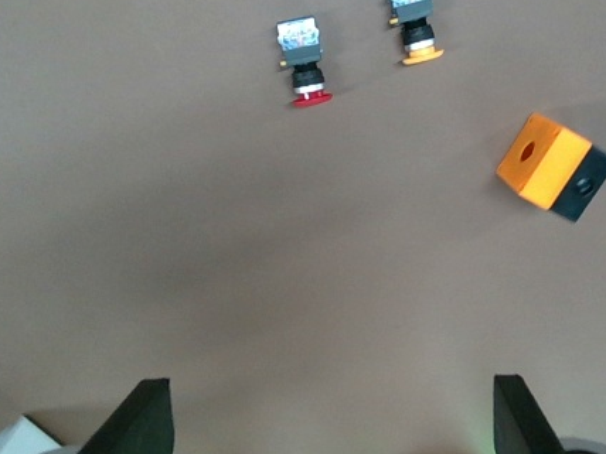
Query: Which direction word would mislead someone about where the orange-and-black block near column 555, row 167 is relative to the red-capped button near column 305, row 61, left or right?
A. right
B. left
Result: B
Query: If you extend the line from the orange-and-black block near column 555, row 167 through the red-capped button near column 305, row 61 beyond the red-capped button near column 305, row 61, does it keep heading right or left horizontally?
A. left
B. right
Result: A
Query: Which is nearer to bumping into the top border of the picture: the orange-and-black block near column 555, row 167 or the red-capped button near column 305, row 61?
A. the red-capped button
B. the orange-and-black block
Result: A
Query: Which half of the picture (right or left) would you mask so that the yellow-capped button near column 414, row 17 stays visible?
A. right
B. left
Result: B
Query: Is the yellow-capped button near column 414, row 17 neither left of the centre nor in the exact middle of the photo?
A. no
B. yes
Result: B
